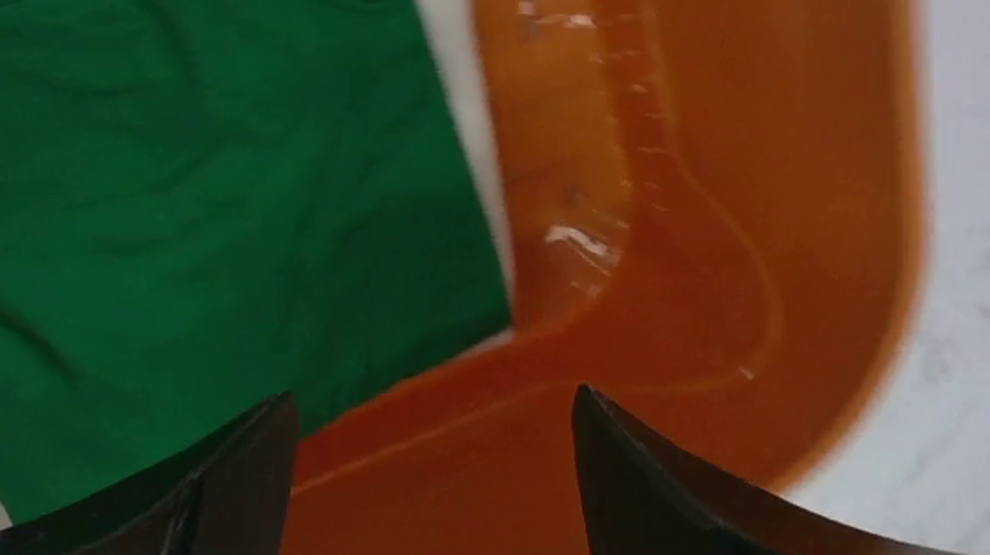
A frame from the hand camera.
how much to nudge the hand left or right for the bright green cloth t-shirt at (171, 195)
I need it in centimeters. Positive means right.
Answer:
-9.3
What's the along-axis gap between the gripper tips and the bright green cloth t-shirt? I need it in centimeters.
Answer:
11.1
